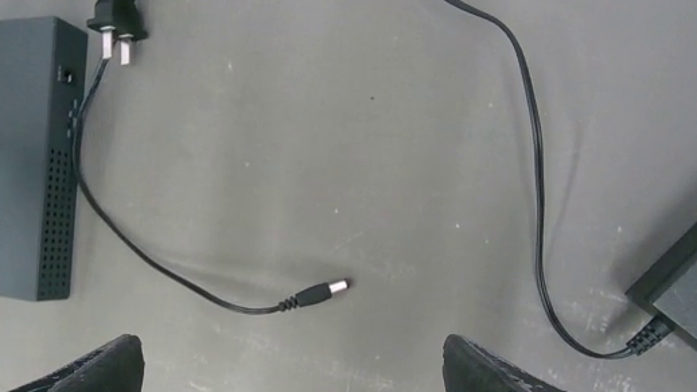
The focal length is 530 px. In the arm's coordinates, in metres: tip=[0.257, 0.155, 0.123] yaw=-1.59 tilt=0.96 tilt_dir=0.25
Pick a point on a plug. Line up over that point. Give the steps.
Plug: at (119, 22)
Going straight down, the gripper lands at: (376, 326)
Gap right in the picture ≈ -0.134 m
Gap up in the picture ≈ 0.161 m
Picture right, in the arm's axes = (cos(yaw), sin(yaw)) = (cos(-1.59), sin(-1.59)) = (-0.019, -1.000)
Picture up, in the arm's axes = (-sin(yaw), cos(yaw)) = (1.000, -0.019)
Move = gap right · picture right + gap up · picture up = -0.134 · (-0.019, -1.000) + 0.161 · (1.000, -0.019) = (0.164, 0.131) m
New position = tip + move = (0.257, 0.155) + (0.164, 0.131) = (0.421, 0.286) m
Length of the move = √(0.164² + 0.131²) = 0.210 m
Lined up already (within 0.02 m)? 0.210 ≥ 0.02, so no
